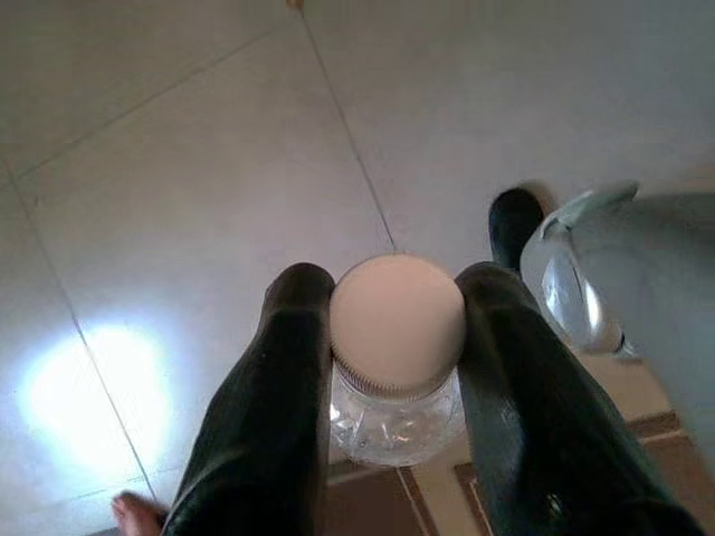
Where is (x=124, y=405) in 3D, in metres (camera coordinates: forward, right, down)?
(0.794, -0.413, 0.244)

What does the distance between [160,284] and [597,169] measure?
25.83 inches

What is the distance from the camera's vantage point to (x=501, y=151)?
0.593m

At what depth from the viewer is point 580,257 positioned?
0.251 m

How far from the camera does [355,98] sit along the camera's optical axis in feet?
2.039

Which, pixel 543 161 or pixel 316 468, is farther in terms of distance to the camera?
pixel 543 161

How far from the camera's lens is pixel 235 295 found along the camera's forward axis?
0.704m

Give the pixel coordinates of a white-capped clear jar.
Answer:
(399, 356)

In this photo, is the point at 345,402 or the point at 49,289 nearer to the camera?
the point at 345,402

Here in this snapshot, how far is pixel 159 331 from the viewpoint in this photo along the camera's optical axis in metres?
0.745

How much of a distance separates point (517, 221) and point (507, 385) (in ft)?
1.774

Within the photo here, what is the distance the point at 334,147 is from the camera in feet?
2.084

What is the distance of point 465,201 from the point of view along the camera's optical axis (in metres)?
0.618

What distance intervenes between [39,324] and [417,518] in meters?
0.717

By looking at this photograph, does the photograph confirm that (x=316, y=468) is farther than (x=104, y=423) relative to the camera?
No

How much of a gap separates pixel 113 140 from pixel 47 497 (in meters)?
0.715

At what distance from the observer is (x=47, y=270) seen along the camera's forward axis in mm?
765

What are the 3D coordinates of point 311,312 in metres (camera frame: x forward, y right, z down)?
(0.081, -0.009, 0.008)
